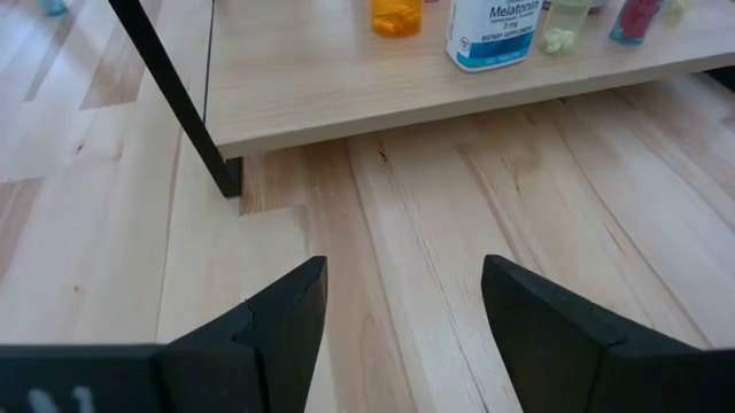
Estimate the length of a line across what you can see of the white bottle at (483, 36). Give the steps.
Real size ≈ 5.2 cm
Endpoints: (447, 36), (532, 36)
Size in the image = 532 - 447 = 85 px
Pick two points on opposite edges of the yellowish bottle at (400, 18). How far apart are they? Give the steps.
Real size ≈ 3.5 cm
Endpoints: (372, 18), (420, 18)
Size in the image = 420 - 372 = 48 px
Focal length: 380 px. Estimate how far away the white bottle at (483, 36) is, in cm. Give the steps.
Distance from the camera = focal length * real size / size in the image = 380 * 5.2 / 85 = 23.2 cm
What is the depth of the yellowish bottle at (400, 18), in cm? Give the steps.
Distance from the camera = focal length * real size / size in the image = 380 * 3.5 / 48 = 27.7 cm
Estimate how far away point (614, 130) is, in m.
0.277
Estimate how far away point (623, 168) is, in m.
0.255
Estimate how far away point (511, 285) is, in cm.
8.7
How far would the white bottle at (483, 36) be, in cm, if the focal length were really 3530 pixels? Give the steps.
Distance from the camera = focal length * real size / size in the image = 3530 * 5.2 / 85 = 216.0 cm
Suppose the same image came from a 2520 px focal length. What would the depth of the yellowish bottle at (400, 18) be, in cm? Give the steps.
Distance from the camera = focal length * real size / size in the image = 2520 * 3.5 / 48 = 183.8 cm
